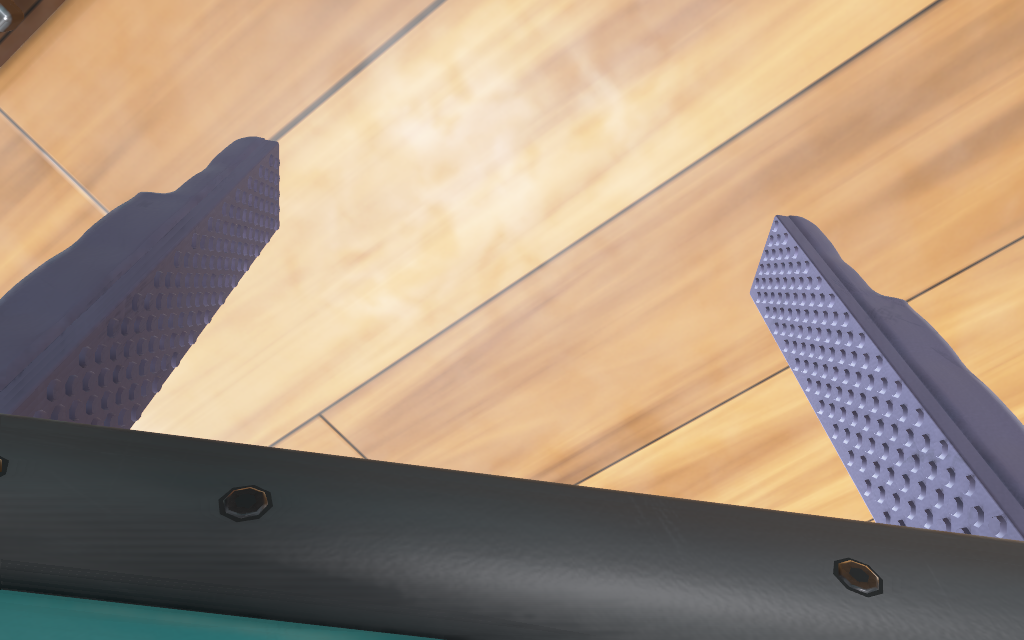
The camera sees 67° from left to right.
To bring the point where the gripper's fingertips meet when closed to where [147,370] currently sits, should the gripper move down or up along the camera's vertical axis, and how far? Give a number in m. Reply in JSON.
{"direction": "down", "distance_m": 0.035}

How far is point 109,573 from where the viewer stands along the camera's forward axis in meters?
0.06

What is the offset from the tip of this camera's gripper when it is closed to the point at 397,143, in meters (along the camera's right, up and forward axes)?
(-0.062, 0.064, 0.193)

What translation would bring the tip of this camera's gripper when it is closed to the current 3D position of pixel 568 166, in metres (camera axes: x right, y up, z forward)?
(0.026, 0.053, 0.198)

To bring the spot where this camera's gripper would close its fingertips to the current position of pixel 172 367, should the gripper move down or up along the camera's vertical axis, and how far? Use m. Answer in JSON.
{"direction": "down", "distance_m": 0.035}

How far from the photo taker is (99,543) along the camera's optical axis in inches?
2.57

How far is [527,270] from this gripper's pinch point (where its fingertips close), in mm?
227

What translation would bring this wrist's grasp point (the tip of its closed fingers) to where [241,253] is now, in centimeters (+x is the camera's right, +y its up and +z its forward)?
(-6.5, -1.1, -3.1)

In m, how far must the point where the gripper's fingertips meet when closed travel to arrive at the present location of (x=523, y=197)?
0.21

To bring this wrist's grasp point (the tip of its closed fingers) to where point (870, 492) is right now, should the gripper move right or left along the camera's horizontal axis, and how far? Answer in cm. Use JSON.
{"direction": "right", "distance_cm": 6.1}

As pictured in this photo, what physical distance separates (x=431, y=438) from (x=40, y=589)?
1.415 feet

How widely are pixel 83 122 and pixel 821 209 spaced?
386 millimetres

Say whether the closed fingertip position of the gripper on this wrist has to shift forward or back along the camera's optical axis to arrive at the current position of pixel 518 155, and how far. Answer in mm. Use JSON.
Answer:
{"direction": "forward", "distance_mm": 195}

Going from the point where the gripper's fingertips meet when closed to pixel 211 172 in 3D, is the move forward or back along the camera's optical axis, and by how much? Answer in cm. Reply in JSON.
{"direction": "back", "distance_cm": 3.6}

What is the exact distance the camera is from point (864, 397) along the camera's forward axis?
146 mm

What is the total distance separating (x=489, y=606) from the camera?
0.07 metres

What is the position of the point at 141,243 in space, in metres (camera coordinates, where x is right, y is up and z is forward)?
(-0.065, 0.013, 0.136)

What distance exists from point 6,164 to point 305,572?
1.431 ft

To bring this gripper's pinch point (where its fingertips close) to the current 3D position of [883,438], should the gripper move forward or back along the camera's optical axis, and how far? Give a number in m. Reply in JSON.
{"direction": "back", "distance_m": 0.068}

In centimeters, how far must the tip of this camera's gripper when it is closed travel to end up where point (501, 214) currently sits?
21.3
